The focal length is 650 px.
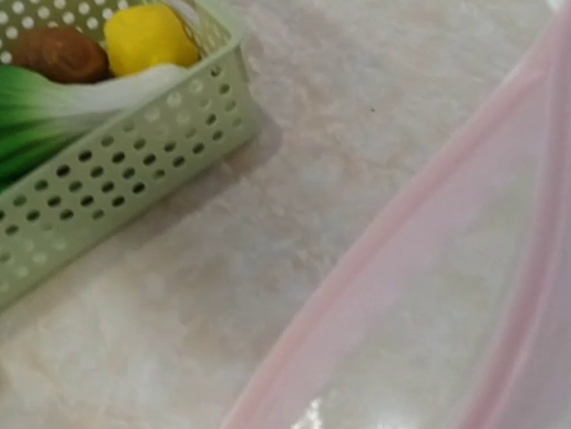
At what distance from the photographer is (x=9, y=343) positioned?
38.0cm

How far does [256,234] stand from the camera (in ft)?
1.26

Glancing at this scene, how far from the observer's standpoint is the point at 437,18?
45.6cm

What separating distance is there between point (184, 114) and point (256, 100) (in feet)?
0.26

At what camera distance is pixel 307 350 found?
0.34m

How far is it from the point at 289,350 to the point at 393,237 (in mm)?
86

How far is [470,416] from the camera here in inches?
11.68

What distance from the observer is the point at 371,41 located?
45.7 centimetres

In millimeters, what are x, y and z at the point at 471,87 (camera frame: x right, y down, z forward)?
(121, -82, 412)

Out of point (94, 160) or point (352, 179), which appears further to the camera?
point (352, 179)

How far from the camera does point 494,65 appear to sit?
0.42 metres

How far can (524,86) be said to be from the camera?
0.40 metres

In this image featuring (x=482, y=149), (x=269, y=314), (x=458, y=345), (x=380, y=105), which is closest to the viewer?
(x=458, y=345)

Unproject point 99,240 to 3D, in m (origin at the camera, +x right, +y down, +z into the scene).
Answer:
(-0.118, 0.016, 0.406)

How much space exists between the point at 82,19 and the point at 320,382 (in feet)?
1.18

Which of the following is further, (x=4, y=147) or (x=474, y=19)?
(x=474, y=19)

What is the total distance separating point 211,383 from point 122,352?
2.32 inches

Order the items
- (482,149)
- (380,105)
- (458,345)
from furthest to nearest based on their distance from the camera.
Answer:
(380,105) > (482,149) > (458,345)

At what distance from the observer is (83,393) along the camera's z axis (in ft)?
1.15

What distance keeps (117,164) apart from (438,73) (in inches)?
8.53

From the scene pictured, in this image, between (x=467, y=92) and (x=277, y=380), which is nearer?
(x=277, y=380)

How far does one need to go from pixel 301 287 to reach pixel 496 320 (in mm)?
106

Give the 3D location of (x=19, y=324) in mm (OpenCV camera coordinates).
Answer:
(-165, 69, 386)
